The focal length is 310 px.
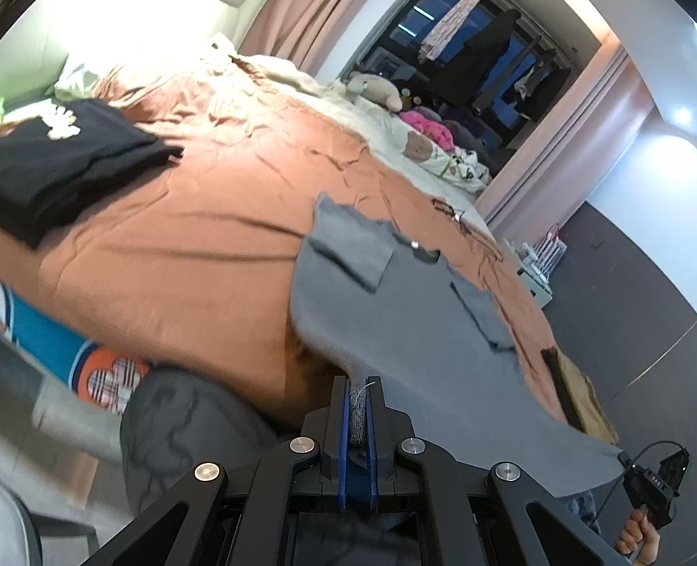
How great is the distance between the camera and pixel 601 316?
143.2cm

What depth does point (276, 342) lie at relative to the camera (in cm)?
30.9

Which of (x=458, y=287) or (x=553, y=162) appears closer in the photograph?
(x=458, y=287)

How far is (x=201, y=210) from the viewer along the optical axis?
1.300ft

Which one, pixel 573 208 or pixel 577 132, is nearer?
pixel 577 132

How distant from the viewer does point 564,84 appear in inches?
61.47

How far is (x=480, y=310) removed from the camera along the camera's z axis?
2.152 feet

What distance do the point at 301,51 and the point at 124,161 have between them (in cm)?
156.3

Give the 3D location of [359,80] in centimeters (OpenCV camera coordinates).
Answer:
(6.4, -123.3, 157.1)

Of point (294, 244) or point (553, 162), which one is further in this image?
point (553, 162)

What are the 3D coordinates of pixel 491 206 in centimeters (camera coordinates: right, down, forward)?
(94.3, -51.9, 184.0)

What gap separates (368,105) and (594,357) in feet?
6.742

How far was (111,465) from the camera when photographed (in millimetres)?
245

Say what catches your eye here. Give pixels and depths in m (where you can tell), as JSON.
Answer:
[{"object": "folded black garment", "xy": [53, 168]}, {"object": "orange bedspread", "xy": [192, 239], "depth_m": 0.346}, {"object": "grey garment", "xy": [401, 318]}]

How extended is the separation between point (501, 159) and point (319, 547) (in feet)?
8.630

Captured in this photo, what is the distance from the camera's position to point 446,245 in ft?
2.978

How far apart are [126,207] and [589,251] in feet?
7.919

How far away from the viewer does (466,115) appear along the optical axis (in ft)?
7.359
